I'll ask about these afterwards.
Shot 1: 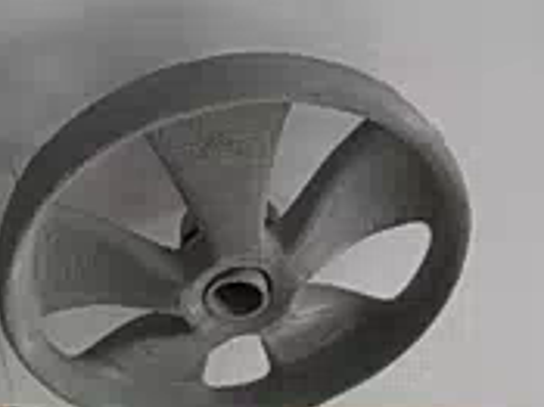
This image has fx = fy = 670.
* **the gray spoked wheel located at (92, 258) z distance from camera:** 39.3 cm.
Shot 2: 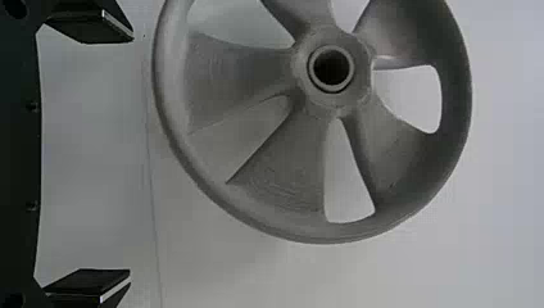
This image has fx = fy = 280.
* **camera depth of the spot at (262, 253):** 32.7 cm.
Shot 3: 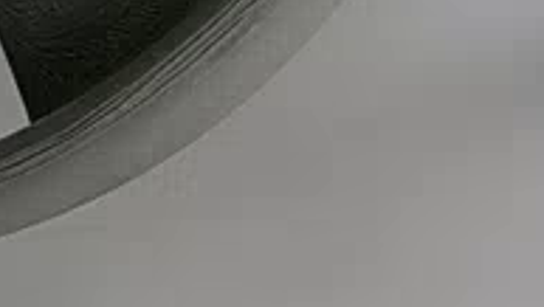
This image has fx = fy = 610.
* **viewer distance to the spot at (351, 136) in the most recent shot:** 40.7 cm.
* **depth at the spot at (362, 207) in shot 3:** 39.6 cm.
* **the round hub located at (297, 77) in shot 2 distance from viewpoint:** 23.0 cm.
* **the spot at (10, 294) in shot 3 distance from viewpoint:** 40.7 cm.
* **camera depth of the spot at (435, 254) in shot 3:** 38.5 cm.
